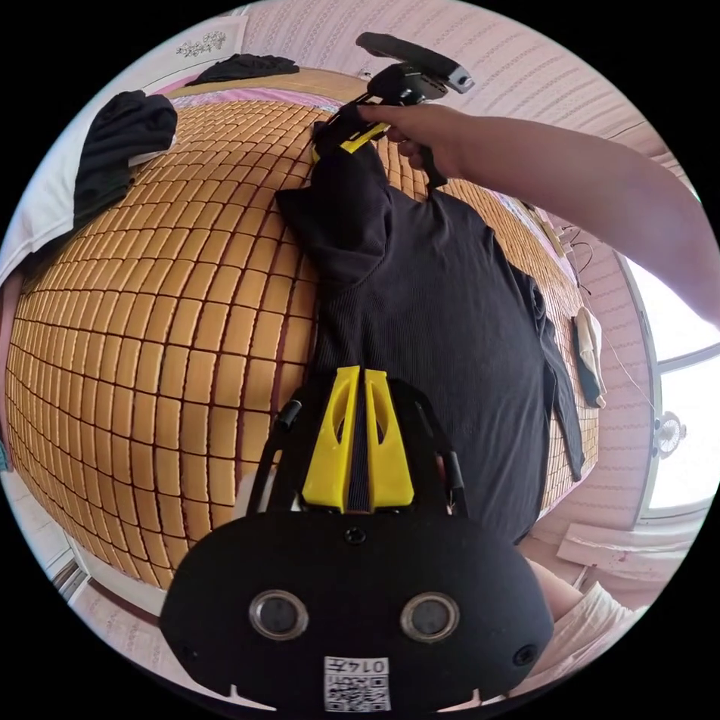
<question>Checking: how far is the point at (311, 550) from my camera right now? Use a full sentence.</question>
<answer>In camera coordinates, the point at (311, 550) has a depth of 40 millimetres.</answer>
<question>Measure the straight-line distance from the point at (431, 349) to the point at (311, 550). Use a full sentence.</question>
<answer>From the point at (431, 349) to the point at (311, 550) it is 214 millimetres.</answer>
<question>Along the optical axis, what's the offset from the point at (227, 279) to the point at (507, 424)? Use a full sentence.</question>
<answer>Taking the point at (227, 279) as the reference, the point at (507, 424) is farther away by 92 millimetres.</answer>
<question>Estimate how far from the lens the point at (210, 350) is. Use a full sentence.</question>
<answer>The photo places the point at (210, 350) at a depth of 146 millimetres.</answer>
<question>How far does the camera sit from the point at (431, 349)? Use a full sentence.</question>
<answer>The photo places the point at (431, 349) at a depth of 224 millimetres.</answer>
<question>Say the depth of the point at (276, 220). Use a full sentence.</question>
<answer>Looking through the camera, the point at (276, 220) is about 191 millimetres away.</answer>
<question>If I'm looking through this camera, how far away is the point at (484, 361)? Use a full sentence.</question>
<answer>The scene depth at the point at (484, 361) is 256 millimetres.</answer>
